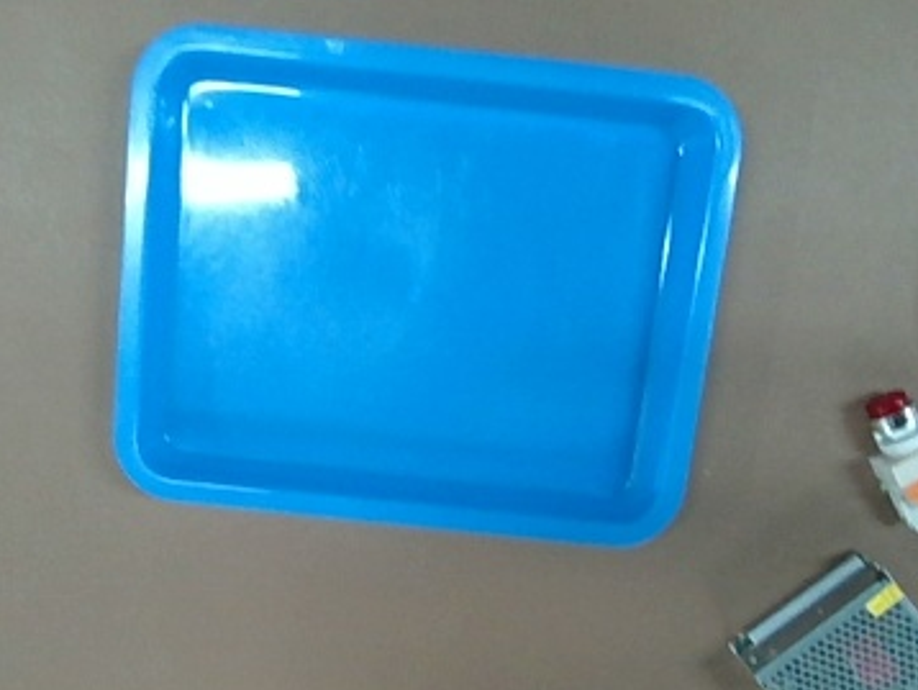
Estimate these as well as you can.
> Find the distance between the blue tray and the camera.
The depth is 580 mm.
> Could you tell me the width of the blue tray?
Maybe 332 mm.
